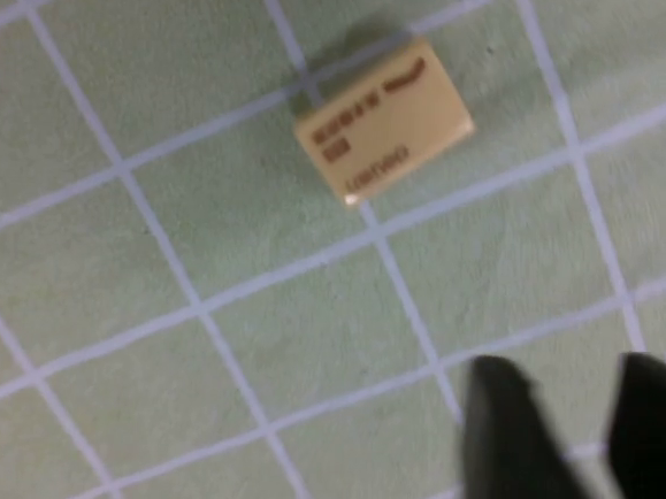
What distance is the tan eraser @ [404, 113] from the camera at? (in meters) The depth is 0.153 meters.
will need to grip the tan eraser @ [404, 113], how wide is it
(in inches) Something like 0.9 inches.
